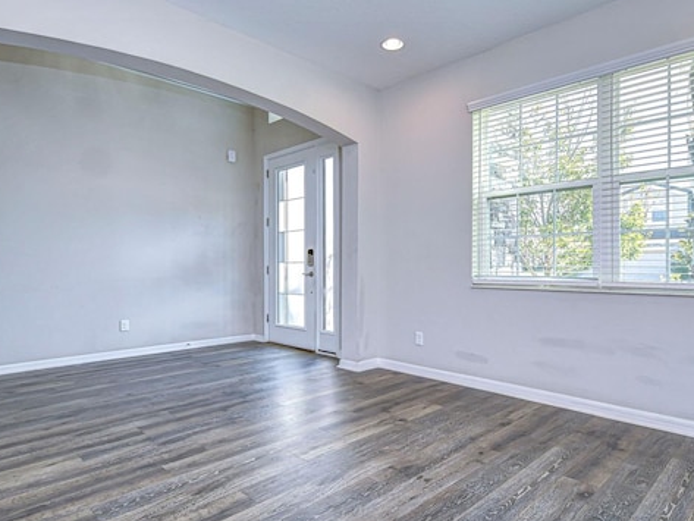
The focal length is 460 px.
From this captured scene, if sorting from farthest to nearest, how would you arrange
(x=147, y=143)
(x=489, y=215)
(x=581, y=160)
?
(x=147, y=143) → (x=489, y=215) → (x=581, y=160)

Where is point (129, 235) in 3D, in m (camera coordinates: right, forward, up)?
(-2.49, 5.33, 0.29)

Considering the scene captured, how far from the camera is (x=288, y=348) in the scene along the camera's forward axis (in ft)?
19.0

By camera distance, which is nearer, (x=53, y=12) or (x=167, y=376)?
(x=53, y=12)

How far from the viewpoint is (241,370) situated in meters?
4.64

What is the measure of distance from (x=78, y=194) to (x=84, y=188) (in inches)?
3.4

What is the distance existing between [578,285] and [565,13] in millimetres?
1966

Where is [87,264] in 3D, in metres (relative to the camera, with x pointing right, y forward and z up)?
(-2.80, 5.03, -0.04)

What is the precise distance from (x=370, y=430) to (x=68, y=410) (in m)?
2.25

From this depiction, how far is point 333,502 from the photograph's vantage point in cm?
213

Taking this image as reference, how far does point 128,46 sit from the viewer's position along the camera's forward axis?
2.98 meters

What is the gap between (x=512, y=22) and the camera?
3.37 m

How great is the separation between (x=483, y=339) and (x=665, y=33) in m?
2.53

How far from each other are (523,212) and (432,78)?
1561 millimetres

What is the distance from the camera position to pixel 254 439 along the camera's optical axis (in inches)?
113

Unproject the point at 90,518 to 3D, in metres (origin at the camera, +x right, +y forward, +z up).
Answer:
(-1.08, 2.02, -1.09)

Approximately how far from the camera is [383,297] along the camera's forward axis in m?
4.74

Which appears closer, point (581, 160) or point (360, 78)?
point (581, 160)

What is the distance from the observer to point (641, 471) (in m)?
2.40

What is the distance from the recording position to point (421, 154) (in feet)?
14.4

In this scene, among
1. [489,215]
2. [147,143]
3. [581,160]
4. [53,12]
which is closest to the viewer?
[53,12]

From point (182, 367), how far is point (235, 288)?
163 centimetres

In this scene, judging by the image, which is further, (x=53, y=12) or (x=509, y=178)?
(x=509, y=178)
